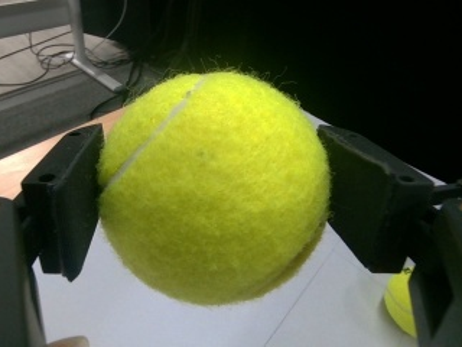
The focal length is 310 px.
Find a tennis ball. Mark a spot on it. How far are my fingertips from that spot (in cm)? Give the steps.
Where the fingertips would meet: at (202, 160), depth ≈ 10.8 cm
Tennis ball: at (212, 169), depth ≈ 7.9 cm
Forward = object depth - fingertip depth = 7.9 - 10.8 = -2.9 cm
Right of the fingertips ≈ 0.1 cm
Down from the fingertips ≈ 0.4 cm
Straight-line distance = sqrt(forward^2 + right^2 + down^2) = sqrt((-2.9)^2 + 0.1^2 + 0.4^2) = 2.9 cm
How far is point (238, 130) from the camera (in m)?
0.081
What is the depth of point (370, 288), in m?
0.337
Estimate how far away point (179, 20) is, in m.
1.632
